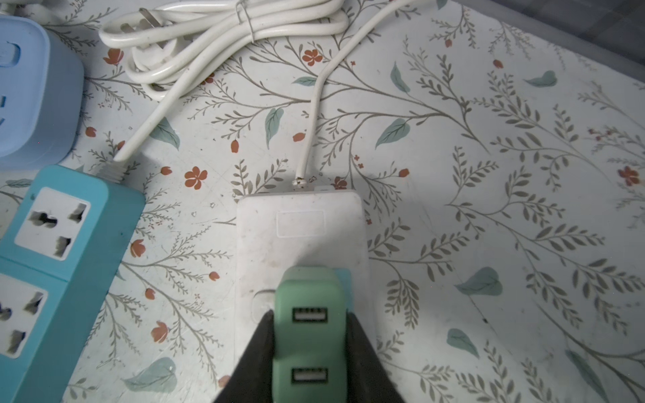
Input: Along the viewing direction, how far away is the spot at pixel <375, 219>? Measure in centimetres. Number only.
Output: 16.5
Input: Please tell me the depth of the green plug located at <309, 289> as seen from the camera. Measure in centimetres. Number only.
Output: 8.2
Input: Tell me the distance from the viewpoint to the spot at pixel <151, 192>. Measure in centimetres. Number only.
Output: 16.9
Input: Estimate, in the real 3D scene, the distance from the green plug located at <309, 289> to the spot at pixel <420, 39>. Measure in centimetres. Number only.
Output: 21.6
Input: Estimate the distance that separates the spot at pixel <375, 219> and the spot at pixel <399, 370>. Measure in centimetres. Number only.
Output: 9.3
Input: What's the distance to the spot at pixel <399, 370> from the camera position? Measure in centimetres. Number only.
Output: 14.6
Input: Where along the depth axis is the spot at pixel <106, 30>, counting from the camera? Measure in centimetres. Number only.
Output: 14.8
